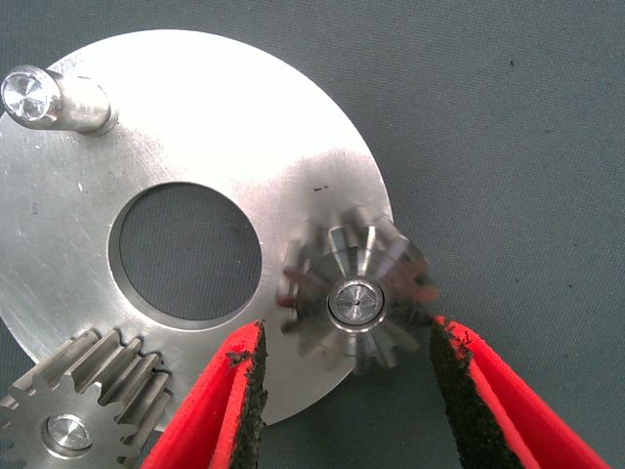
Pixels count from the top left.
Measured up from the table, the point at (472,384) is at 2.3 inches.
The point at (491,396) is 2.4 inches above the table.
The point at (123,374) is 0.8 inches above the table.
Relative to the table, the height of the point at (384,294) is 1.3 inches.
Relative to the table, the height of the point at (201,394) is 2.4 inches.
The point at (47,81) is 1.1 inches above the table.
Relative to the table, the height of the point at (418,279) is 1.3 inches.
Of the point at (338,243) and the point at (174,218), the point at (338,243) is higher.
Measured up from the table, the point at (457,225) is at 0.0 inches.
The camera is 4.8 inches above the table.
